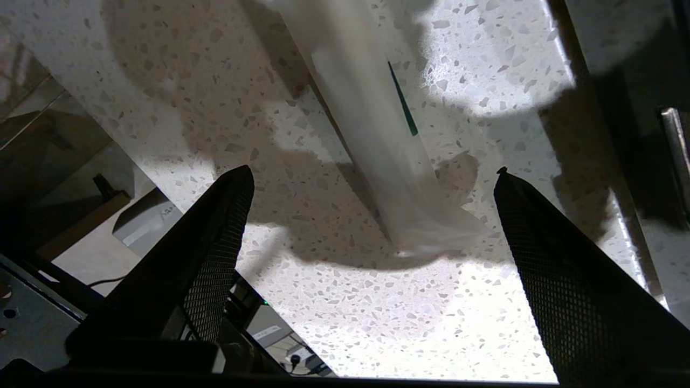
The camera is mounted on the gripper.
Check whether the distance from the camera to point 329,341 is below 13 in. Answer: yes
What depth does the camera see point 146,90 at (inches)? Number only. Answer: 5.5
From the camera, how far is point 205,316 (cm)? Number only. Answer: 8.9
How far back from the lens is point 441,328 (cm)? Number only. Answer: 18.8
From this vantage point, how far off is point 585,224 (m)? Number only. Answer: 0.156
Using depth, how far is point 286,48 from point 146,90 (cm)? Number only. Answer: 6.0
